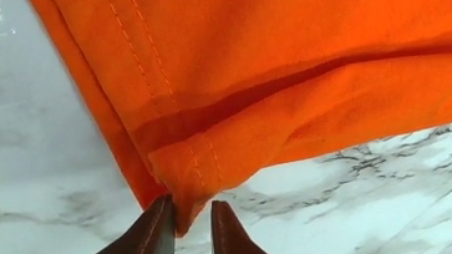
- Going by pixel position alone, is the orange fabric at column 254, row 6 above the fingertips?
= yes
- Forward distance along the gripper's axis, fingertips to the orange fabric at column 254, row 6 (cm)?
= 3.8
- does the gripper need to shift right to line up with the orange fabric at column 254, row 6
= yes
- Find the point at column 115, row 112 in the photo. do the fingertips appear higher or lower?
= lower
